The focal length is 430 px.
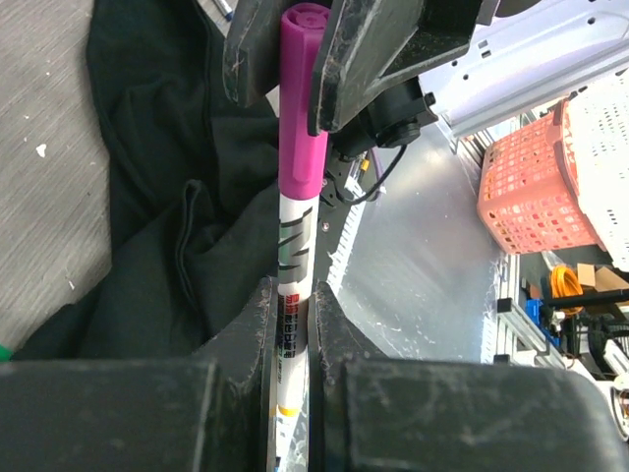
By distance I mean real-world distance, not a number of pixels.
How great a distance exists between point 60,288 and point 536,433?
0.335m

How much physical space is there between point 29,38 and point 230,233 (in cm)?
22.6

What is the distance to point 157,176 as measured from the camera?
14.14 inches

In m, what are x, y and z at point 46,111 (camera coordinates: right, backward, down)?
(-0.211, -0.322, -0.098)

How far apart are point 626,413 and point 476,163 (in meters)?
0.555

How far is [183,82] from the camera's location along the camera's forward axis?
402mm

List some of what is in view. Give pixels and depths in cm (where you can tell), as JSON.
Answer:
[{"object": "magenta cap", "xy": [303, 109]}, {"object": "black cloth", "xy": [164, 197], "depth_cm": 35.6}]

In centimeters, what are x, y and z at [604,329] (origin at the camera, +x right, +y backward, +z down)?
(232.8, -348.1, 75.4)

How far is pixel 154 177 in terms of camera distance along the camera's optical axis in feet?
1.170

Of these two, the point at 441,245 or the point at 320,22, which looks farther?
the point at 441,245

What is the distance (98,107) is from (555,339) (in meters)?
3.482

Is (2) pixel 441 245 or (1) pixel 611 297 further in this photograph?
(1) pixel 611 297

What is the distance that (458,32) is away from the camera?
0.127 metres

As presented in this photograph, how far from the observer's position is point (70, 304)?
28.0 centimetres

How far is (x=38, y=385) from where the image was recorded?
32 mm

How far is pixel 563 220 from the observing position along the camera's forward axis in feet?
2.435

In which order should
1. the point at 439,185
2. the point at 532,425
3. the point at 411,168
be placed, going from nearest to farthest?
the point at 532,425 → the point at 411,168 → the point at 439,185

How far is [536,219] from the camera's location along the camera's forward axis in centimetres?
76.8
